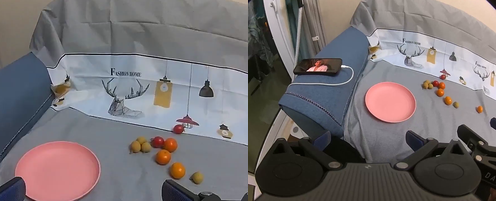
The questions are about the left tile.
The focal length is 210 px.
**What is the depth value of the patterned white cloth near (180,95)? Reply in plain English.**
Maybe 76.9 centimetres.

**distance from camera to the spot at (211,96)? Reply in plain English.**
Close to 74.3 centimetres.

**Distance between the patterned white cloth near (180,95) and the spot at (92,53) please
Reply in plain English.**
They're about 36.0 centimetres apart.

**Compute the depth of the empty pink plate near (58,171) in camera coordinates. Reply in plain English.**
It's roughly 44.8 centimetres from the lens.

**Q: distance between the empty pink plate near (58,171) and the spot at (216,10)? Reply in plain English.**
~77.6 centimetres

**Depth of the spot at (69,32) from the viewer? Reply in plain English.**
I'd say 75.6 centimetres.

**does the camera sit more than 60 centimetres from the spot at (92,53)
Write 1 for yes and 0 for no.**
1

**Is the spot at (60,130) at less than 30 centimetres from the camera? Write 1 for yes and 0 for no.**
0

